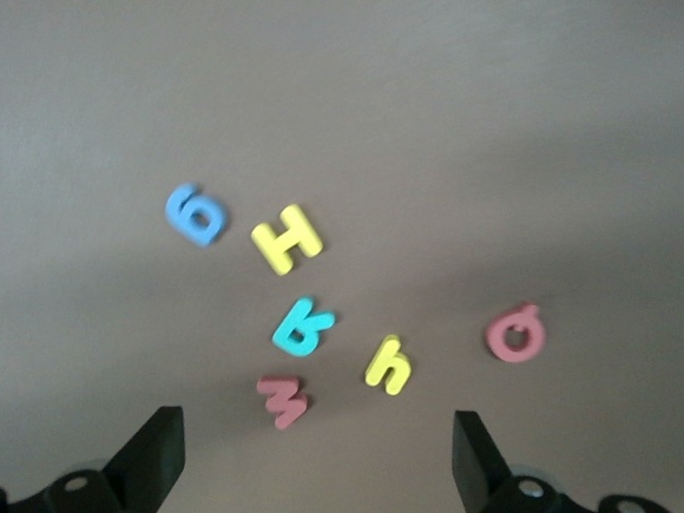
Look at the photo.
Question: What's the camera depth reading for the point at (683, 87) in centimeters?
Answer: 24.8

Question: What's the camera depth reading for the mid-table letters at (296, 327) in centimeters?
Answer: 27.5

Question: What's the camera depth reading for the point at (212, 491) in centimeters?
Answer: 31.2

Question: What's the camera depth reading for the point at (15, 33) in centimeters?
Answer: 24.4

